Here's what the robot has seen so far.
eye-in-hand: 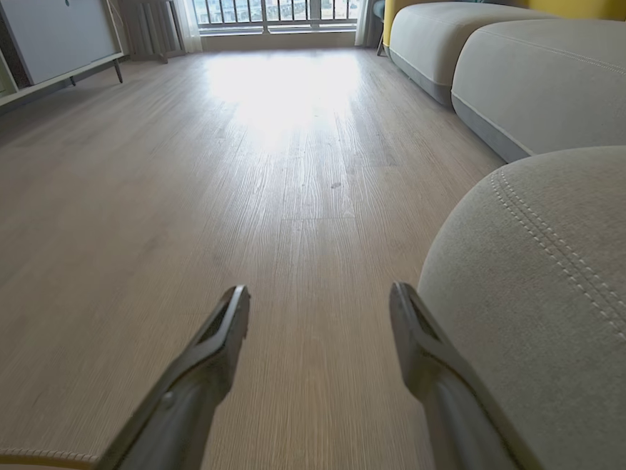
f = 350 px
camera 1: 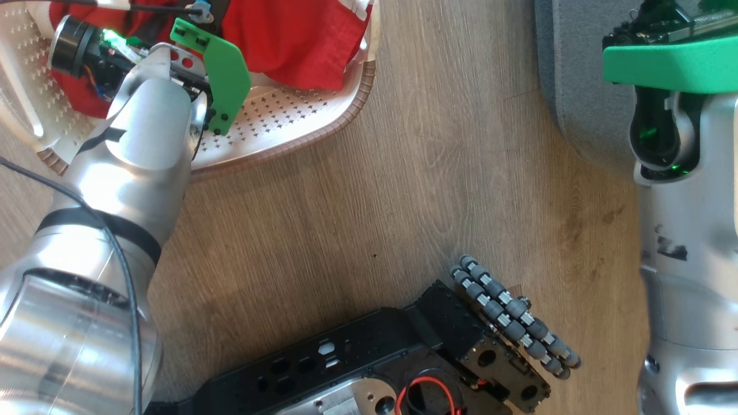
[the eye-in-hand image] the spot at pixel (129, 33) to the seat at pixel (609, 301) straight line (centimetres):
342
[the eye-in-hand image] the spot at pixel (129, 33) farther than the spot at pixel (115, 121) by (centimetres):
118
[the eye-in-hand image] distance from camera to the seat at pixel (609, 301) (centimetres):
16
